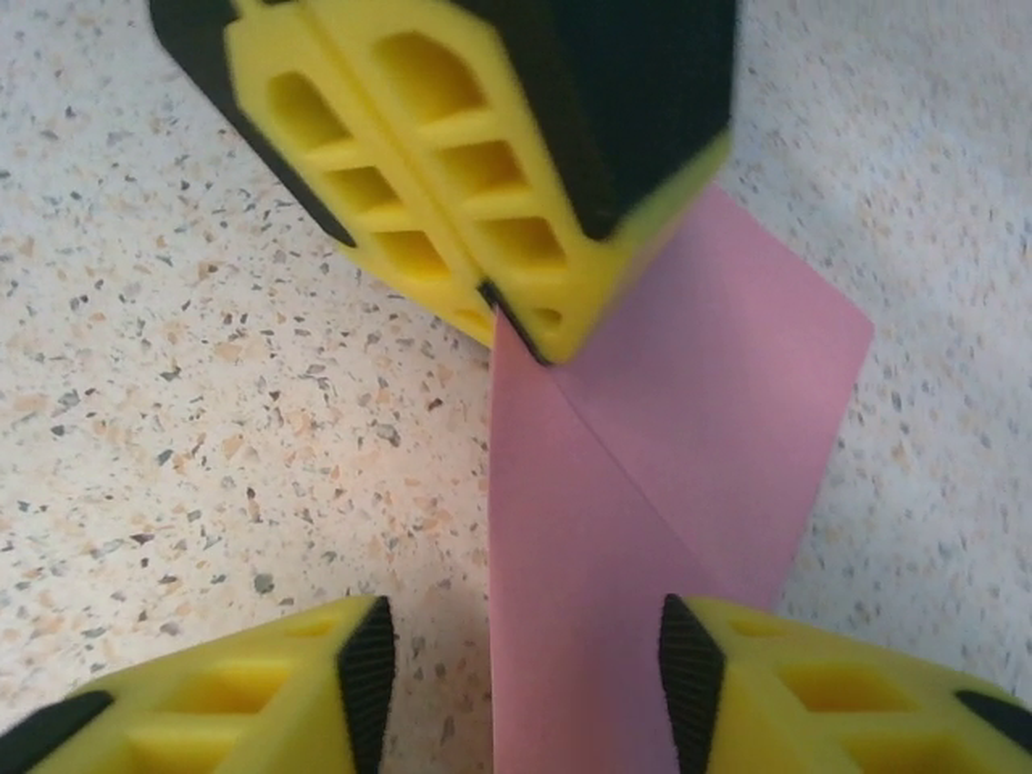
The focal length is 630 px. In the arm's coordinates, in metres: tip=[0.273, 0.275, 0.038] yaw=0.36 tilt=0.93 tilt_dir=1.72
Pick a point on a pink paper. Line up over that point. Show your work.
Pink paper: pixel (657, 463)
Going straight down, the gripper lands at: (486, 642)
Gap right in the picture ≈ 0.039 m
Gap up in the picture ≈ 0.039 m
Picture right, in the arm's axes = (cos(yaw), sin(yaw)) = (cos(0.36), sin(0.36)) = (0.936, 0.352)
Picture up, in the arm's axes = (-sin(yaw), cos(yaw)) = (-0.352, 0.936)
Move = gap right × picture right + gap up × picture up = 0.039 × (0.936, 0.352) + 0.039 × (-0.352, 0.936) = (0.023, 0.050) m
Target = tip + move = (0.273, 0.275) + (0.023, 0.050) = (0.296, 0.325) m
Distance to move = √(0.023² + 0.050²) = 0.055 m
Lined up before moving (within 0.02 m)? 0.055 ≥ 0.02, so no
